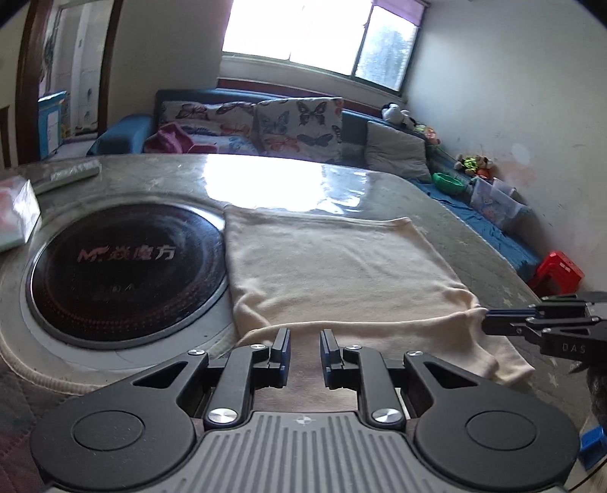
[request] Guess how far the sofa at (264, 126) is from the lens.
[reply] I'd say 1632 mm.
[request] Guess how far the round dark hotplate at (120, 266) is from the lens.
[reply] I'd say 235 mm.
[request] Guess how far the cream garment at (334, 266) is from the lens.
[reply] I'd say 299 mm.
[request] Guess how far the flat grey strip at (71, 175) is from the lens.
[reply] I'd say 327 mm.
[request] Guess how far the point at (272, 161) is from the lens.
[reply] I'd say 559 mm.
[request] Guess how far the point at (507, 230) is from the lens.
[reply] I'd say 1622 mm.
